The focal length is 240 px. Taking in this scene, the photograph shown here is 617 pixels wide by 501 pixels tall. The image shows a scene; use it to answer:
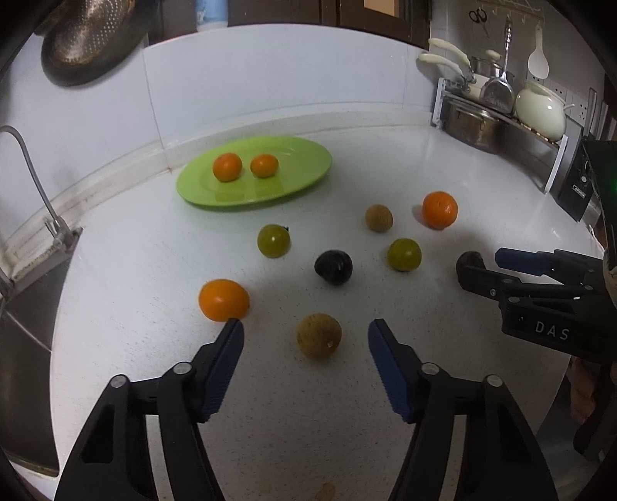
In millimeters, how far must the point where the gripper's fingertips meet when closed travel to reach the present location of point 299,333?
10

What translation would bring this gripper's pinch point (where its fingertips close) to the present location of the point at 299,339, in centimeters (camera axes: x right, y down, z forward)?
(-0.3, 1.1, 0.4)

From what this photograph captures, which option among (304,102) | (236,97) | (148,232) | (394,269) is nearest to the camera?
(394,269)

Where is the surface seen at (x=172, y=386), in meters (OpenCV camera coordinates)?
(-0.044, 0.041, 0.061)

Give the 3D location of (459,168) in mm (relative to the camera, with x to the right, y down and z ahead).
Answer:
(291, -175, 354)

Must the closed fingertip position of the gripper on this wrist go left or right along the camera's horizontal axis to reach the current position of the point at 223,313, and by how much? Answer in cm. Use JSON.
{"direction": "left", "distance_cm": 5.4}

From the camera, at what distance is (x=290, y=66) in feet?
1.109

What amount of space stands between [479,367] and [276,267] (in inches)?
7.22

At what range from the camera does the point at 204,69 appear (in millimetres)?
278

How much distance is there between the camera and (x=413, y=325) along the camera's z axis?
0.512 feet

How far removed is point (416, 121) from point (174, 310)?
719mm

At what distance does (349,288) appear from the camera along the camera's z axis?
181mm

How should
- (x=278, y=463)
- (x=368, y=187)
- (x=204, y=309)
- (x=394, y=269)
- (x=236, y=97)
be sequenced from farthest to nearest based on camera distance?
(x=236, y=97), (x=368, y=187), (x=394, y=269), (x=204, y=309), (x=278, y=463)

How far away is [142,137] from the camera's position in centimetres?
30.4

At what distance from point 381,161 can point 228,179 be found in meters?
0.239

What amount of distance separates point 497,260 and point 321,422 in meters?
0.203

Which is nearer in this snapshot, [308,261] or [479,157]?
[308,261]

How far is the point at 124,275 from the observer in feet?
0.637

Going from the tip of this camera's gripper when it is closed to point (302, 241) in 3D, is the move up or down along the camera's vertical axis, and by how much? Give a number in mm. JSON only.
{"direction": "up", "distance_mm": 53}

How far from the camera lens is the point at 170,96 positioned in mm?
282

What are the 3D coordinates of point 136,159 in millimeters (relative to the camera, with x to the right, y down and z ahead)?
(-306, -185, 319)

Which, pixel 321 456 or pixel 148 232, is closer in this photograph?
pixel 321 456

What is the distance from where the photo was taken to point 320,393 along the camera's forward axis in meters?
0.127

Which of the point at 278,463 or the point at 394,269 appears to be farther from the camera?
the point at 394,269

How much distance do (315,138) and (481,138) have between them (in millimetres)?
464

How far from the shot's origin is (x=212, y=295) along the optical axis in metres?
0.146

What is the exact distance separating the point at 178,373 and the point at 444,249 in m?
0.236
